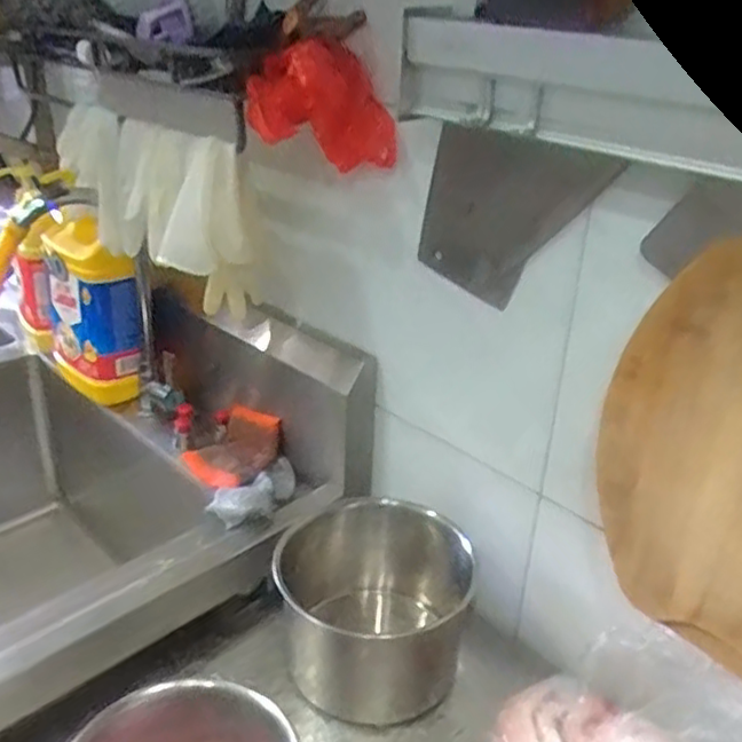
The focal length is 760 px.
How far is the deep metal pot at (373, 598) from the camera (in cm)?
68.1
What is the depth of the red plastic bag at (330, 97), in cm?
61.6
